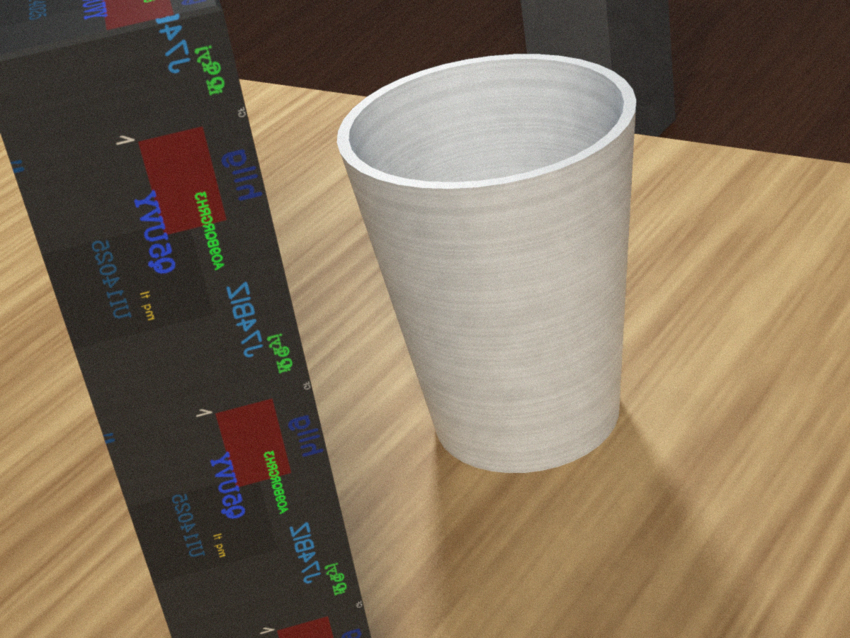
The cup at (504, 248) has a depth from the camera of 35 cm.
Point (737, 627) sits 34 cm from the camera.
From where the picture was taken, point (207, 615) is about 29 cm away.
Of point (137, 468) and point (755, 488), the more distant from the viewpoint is point (755, 488).
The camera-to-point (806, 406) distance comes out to 40 cm.
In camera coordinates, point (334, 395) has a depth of 44 cm.
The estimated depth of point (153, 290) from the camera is 25 cm.
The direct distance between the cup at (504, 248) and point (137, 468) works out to 12 cm.
